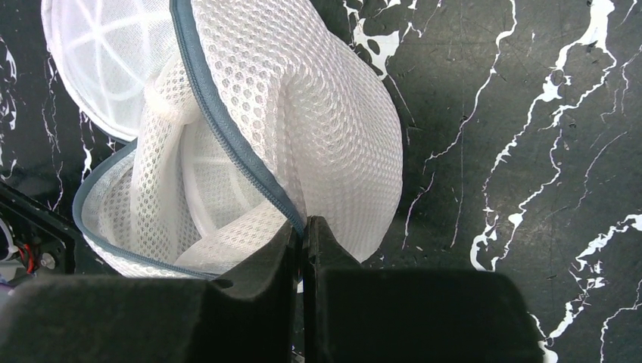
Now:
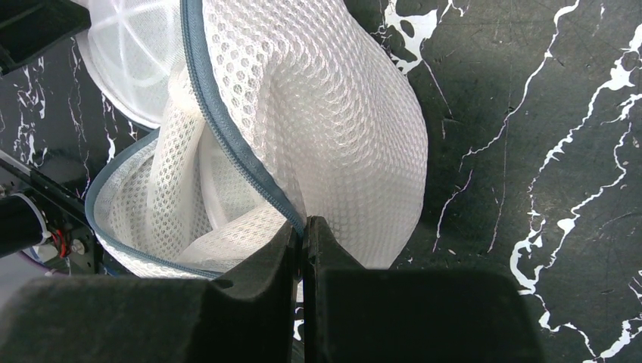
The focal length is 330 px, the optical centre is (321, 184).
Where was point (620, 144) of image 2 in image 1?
[554, 147]
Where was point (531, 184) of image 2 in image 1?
[485, 184]
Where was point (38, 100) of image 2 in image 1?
[9, 111]
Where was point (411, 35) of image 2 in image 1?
[377, 53]
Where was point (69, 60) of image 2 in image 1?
[44, 71]
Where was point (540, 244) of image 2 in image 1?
[495, 237]
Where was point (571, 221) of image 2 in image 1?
[520, 215]
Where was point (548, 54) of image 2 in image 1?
[493, 71]
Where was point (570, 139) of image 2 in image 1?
[515, 143]
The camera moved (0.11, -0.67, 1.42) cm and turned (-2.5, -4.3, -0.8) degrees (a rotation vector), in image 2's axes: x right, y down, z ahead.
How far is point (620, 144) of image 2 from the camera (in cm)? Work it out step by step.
Match in image 1: (554, 147)
Lens distortion: small
Without the rotation = (554, 147) rotated by (2.5, 4.3, 0.8) degrees = (595, 133)
Disparity in x = 595 − 620 = -25 px
Pixels from centre = 595 − 321 = 274 px
Depth = (focal length × move right − pixels from centre × move ahead) ÷ disparity = (330 × 0.11 − 274 × 1.42) ÷ (-25) = (36.3 − 389.08) ÷ (-25) = -352.78 ÷ (-25) = 14.1 cm
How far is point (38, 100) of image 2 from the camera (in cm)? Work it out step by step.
Match in image 1: (9, 111)
Lens distortion: small
Without the rotation = (9, 111) rotated by (2.5, 4.3, 0.8) degrees = (51, 97)
Disparity in x = 51 − 38 = 13 px
Pixels from centre = 51 − 321 = -270 px
Depth = (focal length × move right − pixels from centre × move ahead) ÷ disparity = (330 × 0.11 − (-270) × 1.42) ÷ 13 = (36.3 − (-383.4)) ÷ 13 = 419.7 ÷ 13 = 32.3 cm
